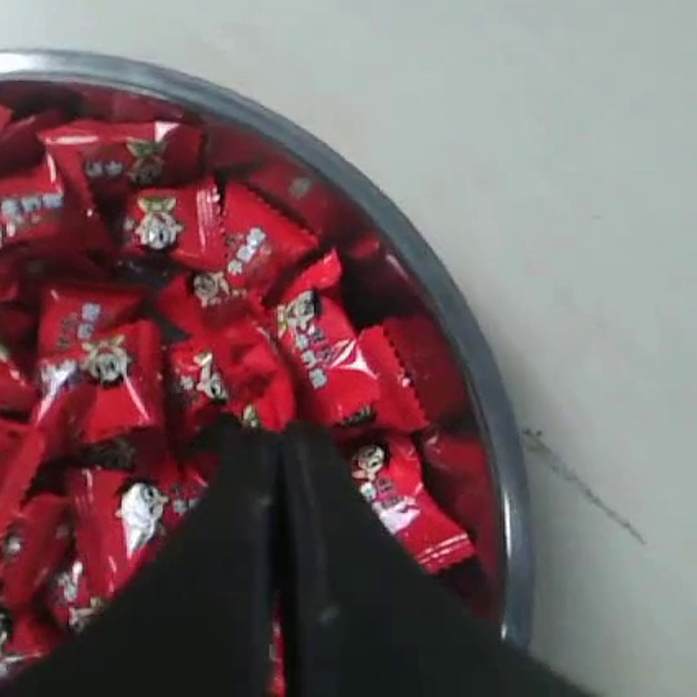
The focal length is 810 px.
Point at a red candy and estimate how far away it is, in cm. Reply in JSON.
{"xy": [388, 470], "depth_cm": 20.1}
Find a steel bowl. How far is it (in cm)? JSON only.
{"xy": [257, 145], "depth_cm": 20.3}
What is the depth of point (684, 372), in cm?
22.8
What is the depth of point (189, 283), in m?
0.22
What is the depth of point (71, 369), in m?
0.19
